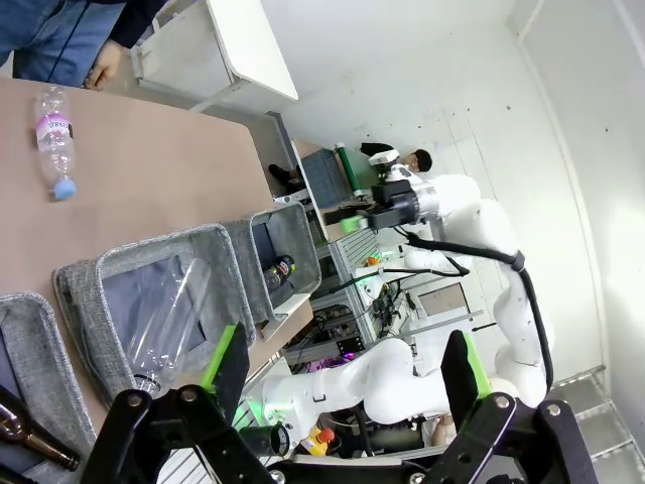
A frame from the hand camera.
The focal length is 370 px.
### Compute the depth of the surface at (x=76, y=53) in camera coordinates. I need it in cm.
50 centimetres

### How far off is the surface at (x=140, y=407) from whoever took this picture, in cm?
9 centimetres

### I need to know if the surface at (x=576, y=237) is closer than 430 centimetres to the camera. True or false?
true

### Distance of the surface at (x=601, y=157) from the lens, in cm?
212 centimetres

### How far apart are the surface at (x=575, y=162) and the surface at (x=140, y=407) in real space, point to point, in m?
3.42 metres

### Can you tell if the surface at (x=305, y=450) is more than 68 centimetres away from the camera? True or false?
true

